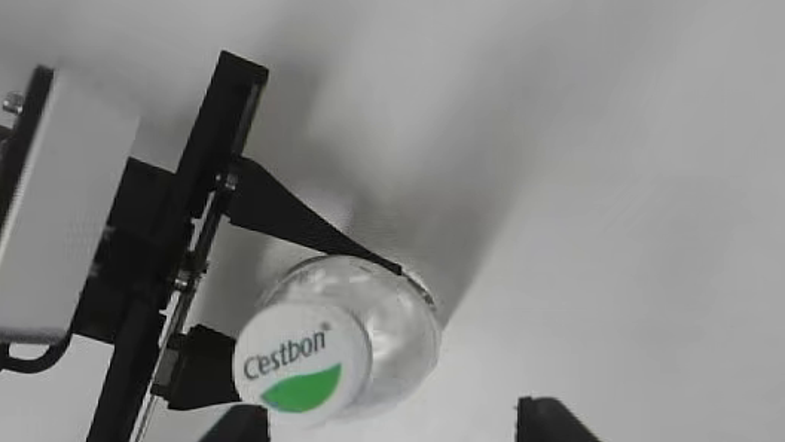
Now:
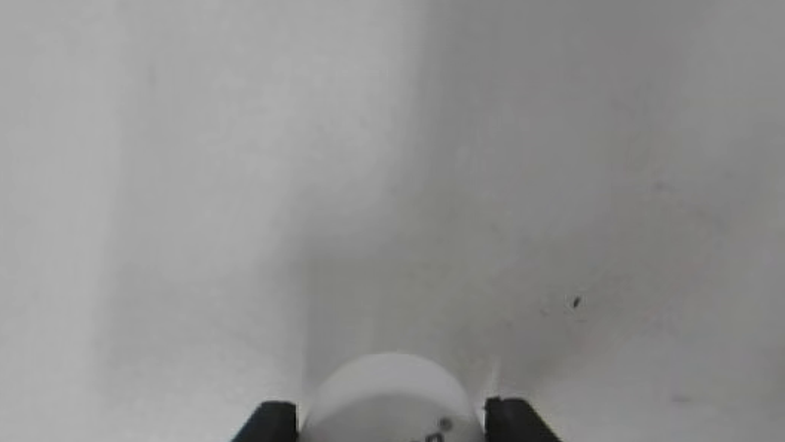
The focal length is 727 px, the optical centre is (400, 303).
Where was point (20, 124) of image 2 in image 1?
[636, 269]
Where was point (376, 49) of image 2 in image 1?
[779, 294]
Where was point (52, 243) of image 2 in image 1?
[626, 313]
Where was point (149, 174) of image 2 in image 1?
[676, 303]
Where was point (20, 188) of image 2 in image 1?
[624, 290]
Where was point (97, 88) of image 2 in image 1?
[672, 268]
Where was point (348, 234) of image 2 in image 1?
[740, 352]
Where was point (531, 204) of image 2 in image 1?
out of view
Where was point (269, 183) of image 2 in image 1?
[719, 323]
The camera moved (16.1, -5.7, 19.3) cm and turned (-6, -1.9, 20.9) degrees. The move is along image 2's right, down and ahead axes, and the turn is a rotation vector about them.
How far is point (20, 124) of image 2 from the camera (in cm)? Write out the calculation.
Same point in image 1: (636, 269)
Lens distortion: small
Without the rotation = (636, 269) rotated by (6, 1.9, -20.9) degrees = (624, 104)
Shift in x = 624 - 20 = 604 px
Pixels from centre = 624 - 400 = 224 px
Depth = (focal length * move right - pixels from centre * move ahead) / shift = (727 * 16.1 - 224 * 19.3) / 604 = (11704.7 - 4323.2) / 604 = 7381.5 / 604 = 12.2 cm
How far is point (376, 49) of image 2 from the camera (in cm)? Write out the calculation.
Same point in image 1: (779, 294)
Lens distortion: small
Without the rotation = (779, 294) rotated by (6, 1.9, -20.9) degrees = (773, 74)
Shift in x = 773 - 376 = 397 px
Pixels from centre = 773 - 400 = 373 px
Depth = (focal length * move right - pixels from centre * move ahead) / shift = (727 * 16.1 - 373 * 19.3) / 397 = (11704.7 - 7198.9) / 397 = 4505.8 / 397 = 11.3 cm
